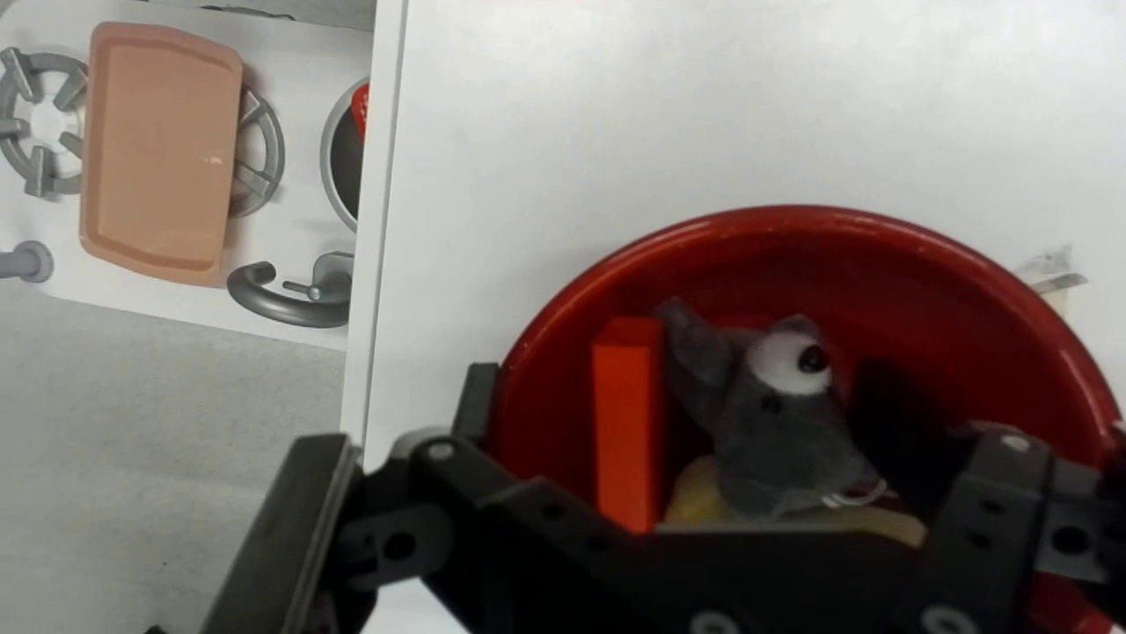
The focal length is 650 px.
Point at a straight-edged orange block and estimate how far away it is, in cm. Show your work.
Position in the image: (627, 422)
Opposite edges: (593, 425), (661, 424)
Span in the image = sqrt((661 - 593)^2 + (425 - 424)^2) = 68 px
Real span: about 1.9 cm
Depth = focal length * real span / span in the image = 650 * 1.9 / 68 = 18.2 cm
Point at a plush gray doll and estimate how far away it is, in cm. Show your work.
Position in the image: (779, 449)
Opposite edges: (703, 430), (832, 374)
Span in the image = sqrt((832 - 703)^2 + (430 - 374)^2) = 141 px
Real span: about 3.8 cm
Depth = focal length * real span / span in the image = 650 * 3.8 / 141 = 17.5 cm
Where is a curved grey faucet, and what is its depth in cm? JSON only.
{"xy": [293, 310], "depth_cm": 47.8}
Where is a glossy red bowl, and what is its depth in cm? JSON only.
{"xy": [932, 298], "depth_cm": 16.6}
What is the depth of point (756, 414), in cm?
16.3
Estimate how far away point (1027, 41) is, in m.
0.184
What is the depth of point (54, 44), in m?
0.623
